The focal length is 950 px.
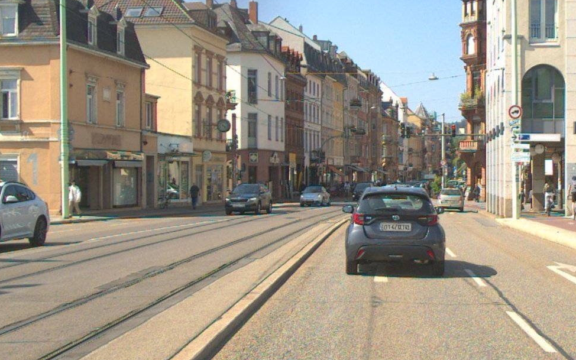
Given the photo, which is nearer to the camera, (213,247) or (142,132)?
(213,247)

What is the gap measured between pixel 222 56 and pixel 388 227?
2325 inches

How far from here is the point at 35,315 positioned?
11426 mm

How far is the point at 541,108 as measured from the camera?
43.7 m

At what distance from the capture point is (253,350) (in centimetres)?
898

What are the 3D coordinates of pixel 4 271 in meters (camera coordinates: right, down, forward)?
(-4.96, 1.53, 17.57)

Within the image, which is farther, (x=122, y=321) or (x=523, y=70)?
(x=523, y=70)

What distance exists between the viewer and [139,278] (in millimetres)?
15868

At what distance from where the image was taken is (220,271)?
16.9 m

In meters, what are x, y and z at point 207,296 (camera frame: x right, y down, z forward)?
(-1.05, 1.46, 12.77)

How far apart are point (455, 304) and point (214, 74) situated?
2386 inches

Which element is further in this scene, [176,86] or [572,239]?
[176,86]

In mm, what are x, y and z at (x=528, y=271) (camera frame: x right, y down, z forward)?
(4418, 1614, 17249)

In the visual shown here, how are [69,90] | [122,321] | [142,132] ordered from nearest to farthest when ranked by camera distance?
[122,321] → [69,90] → [142,132]

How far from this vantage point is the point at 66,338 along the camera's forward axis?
376 inches

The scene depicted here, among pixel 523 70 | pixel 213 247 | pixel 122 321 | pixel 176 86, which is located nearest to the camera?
pixel 122 321

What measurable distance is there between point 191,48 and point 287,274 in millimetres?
52922

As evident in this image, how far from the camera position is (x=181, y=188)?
65.4 meters

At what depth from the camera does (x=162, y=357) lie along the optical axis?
27.0ft

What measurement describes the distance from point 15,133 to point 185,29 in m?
21.1

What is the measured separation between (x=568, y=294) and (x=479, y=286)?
4.94 feet

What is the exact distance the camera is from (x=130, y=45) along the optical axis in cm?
5735

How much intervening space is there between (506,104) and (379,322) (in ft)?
114
